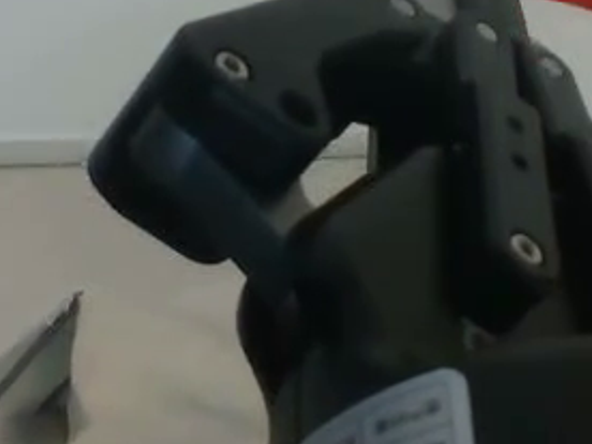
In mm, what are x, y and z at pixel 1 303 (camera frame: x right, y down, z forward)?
(-130, 36, 576)

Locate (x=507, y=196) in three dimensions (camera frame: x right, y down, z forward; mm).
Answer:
(25, -3, 153)

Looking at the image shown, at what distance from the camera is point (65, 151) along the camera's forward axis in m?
0.448

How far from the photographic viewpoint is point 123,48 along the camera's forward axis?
0.400 m

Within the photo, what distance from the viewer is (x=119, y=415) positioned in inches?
30.63

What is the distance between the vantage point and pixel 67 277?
57.4cm

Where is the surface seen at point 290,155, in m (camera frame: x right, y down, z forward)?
(-0.001, -0.008, 0.157)

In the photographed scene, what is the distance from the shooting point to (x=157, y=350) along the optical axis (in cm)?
70.1

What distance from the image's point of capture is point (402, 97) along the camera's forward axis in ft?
0.628

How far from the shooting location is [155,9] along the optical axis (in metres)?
0.385

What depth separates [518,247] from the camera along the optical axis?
0.483 feet

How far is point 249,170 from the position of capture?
15.8 cm
